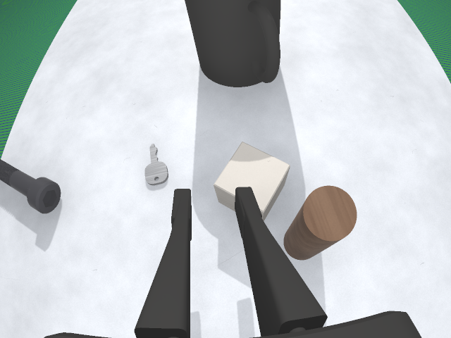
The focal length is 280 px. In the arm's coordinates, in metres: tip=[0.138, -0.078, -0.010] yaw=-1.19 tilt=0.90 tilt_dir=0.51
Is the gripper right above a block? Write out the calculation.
Block: at (252, 174)
Spot straight below the gripper: (220, 219)
Offset right in the image ≈ 0.026 m
Offset up in the image ≈ 0.019 m
Image right, in the arm's axes = (cos(yaw), sin(yaw)) = (cos(-1.19), sin(-1.19)) = (0.372, -0.928)
Image up, in the arm's axes = (-sin(yaw), cos(yaw)) = (0.928, 0.372)
Move = offset right · image right + offset up · image up = 0.026 · (0.372, -0.928) + 0.019 · (0.928, 0.372) = (0.027, -0.017) m
Target = tip + move = (0.138, -0.078) + (0.027, -0.017) = (0.165, -0.095) m
Distance to move = √(0.027² + (-0.017)²) = 0.032 m
Lined up (within 0.02 m)? 0.032 ≥ 0.02, so no
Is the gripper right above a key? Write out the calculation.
Key: at (156, 169)
Spot straight below the gripper: (220, 219)
Offset right in the image ≈ -0.050 m
Offset up in the image ≈ 0.046 m
Image right, in the arm's axes = (cos(yaw), sin(yaw)) = (cos(-1.19), sin(-1.19)) = (0.372, -0.928)
Image up, in the arm's axes = (-sin(yaw), cos(yaw)) = (0.928, 0.372)
Move = offset right · image right + offset up · image up = -0.050 · (0.372, -0.928) + 0.046 · (0.928, 0.372) = (0.024, 0.064) m
Target = tip + move = (0.138, -0.078) + (0.024, 0.064) = (0.162, -0.014) m
Distance to move = √(0.024² + 0.064²) = 0.068 m
Lined up (within 0.02 m)? 0.068 ≥ 0.02, so no
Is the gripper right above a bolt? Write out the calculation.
Bolt: at (36, 191)
Spot straight below the gripper: (220, 219)
Offset right in the image ≈ -0.151 m
Offset up in the image ≈ 0.023 m
Image right, in the arm's axes = (cos(yaw), sin(yaw)) = (cos(-1.19), sin(-1.19)) = (0.372, -0.928)
Image up, in the arm's axes = (-sin(yaw), cos(yaw)) = (0.928, 0.372)
Move = offset right · image right + offset up · image up = -0.151 · (0.372, -0.928) + 0.023 · (0.928, 0.372) = (-0.035, 0.149) m
Target = tip + move = (0.138, -0.078) + (-0.035, 0.149) = (0.103, 0.071) m
Distance to move = √((-0.035)² + 0.149²) = 0.153 m
Lined up (within 0.02 m)? 0.153 ≥ 0.02, so no
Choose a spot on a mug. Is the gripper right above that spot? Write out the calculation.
Mug: at (237, 39)
Spot straight below the gripper: (220, 219)
Offset right in the image ≈ 0.028 m
Offset up in the image ≈ 0.128 m
Image right, in the arm's axes = (cos(yaw), sin(yaw)) = (cos(-1.19), sin(-1.19)) = (0.372, -0.928)
Image up, in the arm's axes = (-sin(yaw), cos(yaw)) = (0.928, 0.372)
Move = offset right · image right + offset up · image up = 0.028 · (0.372, -0.928) + 0.128 · (0.928, 0.372) = (0.129, 0.022) m
Target = tip + move = (0.138, -0.078) + (0.129, 0.022) = (0.267, -0.056) m
Distance to move = √(0.129² + 0.022²) = 0.131 m
Lined up (within 0.02 m)? 0.131 ≥ 0.02, so no
